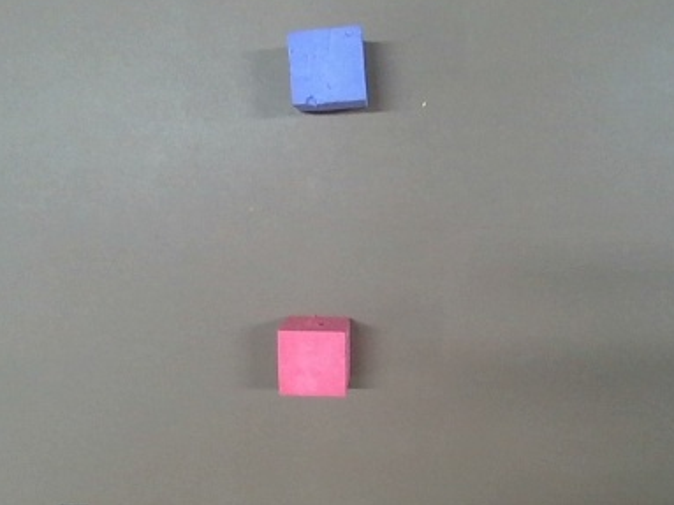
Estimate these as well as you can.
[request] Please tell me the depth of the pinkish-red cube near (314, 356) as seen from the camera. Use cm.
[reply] 59.6 centimetres.
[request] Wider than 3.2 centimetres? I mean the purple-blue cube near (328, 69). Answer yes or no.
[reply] yes
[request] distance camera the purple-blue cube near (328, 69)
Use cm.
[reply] The camera is 55.0 centimetres from the purple-blue cube near (328, 69).
